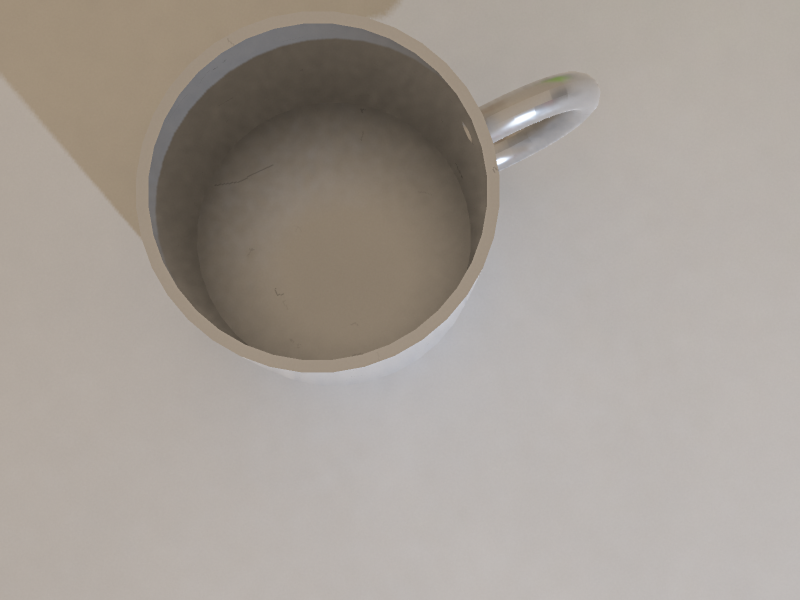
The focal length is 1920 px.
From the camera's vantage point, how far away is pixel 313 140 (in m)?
0.576

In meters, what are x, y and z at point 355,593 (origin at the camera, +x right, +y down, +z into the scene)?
(-0.013, 0.087, 0.570)

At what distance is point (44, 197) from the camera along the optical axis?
1.900ft

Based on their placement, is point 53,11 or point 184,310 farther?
point 53,11

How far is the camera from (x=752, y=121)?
580mm

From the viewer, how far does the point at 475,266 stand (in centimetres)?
46.2

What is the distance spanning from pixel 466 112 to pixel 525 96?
22 mm

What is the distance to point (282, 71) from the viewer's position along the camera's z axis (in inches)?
20.41

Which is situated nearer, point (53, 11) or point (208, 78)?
point (208, 78)

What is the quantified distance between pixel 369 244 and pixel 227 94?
3.25 inches

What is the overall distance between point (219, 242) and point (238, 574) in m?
0.099

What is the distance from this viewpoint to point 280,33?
473 mm

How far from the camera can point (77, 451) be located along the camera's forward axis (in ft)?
1.882

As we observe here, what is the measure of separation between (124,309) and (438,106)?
0.128 m

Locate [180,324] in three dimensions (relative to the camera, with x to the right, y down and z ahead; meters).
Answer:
(-0.066, 0.007, 0.576)

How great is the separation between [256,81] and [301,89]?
0.112ft

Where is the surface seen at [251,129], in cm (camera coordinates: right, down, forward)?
(-4.5, -5.1, 57.5)

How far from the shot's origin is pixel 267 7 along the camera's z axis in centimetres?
58.3

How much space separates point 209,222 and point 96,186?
0.120ft

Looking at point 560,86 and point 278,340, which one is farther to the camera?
point 278,340

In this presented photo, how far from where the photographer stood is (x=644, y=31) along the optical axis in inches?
22.93
